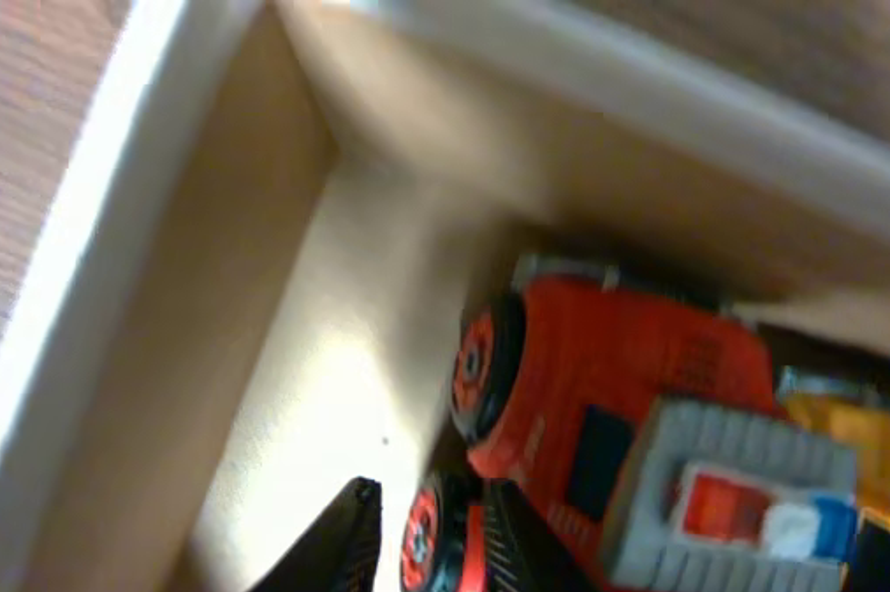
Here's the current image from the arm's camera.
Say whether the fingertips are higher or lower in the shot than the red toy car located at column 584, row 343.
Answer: Lower.
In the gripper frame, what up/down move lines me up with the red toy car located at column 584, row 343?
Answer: Up by 2.3 cm.
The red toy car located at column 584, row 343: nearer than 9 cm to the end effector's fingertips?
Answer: Yep.
